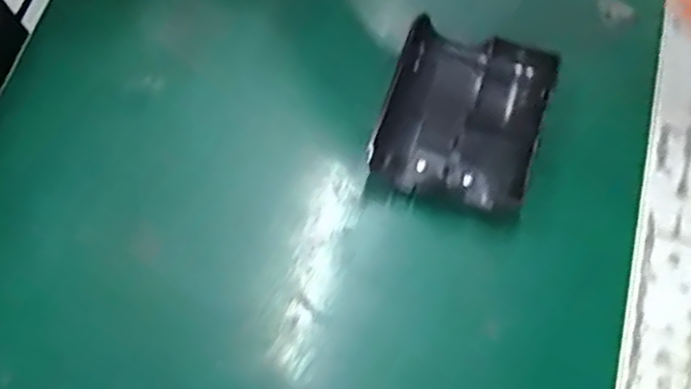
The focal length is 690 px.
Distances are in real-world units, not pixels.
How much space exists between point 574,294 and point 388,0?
6.89 inches

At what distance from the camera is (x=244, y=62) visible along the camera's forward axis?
1.230 ft

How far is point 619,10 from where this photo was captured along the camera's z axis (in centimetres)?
35.2

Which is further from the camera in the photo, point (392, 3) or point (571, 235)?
point (392, 3)

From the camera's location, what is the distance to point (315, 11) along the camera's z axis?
1.217 feet

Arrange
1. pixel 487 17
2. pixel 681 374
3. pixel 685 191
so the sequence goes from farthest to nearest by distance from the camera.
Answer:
pixel 487 17
pixel 685 191
pixel 681 374

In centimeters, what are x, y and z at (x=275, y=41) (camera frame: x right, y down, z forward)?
(-3.8, -8.3, 37.4)

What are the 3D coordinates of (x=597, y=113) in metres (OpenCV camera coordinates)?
(0.123, -0.040, 0.342)

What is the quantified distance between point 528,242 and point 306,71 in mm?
148

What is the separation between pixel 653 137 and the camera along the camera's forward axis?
326 millimetres

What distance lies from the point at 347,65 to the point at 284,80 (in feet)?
0.116

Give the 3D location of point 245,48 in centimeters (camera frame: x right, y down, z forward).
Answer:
(-5.4, -7.9, 37.4)

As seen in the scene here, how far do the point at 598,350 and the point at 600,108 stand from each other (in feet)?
0.387

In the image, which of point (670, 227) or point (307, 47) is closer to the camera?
point (670, 227)

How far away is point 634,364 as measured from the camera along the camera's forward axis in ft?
0.956

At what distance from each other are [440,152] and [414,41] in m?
0.054

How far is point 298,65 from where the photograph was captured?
1.224 ft

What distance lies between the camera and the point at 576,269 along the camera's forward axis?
0.307 meters

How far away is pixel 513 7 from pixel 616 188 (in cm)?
10.8

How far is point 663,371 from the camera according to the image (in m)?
0.291

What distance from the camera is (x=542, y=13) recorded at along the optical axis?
359 millimetres

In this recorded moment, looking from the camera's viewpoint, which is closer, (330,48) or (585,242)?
(585,242)

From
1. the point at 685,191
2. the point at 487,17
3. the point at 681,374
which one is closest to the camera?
the point at 681,374
